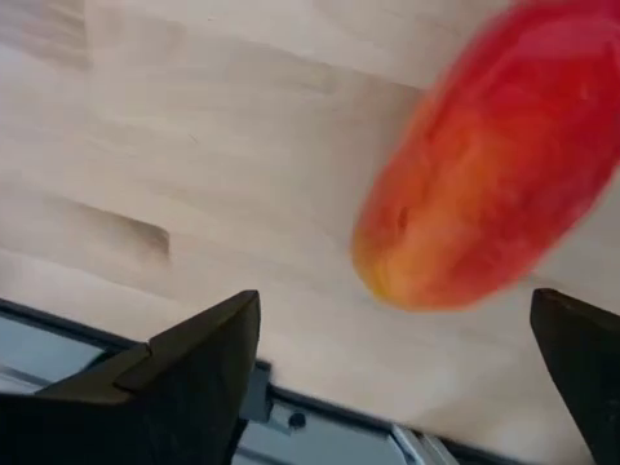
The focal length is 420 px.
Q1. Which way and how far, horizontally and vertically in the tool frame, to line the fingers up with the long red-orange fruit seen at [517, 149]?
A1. Shift 0.029 meters to the right and 0.039 meters up.

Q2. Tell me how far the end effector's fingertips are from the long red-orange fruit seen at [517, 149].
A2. It's 0.049 meters.

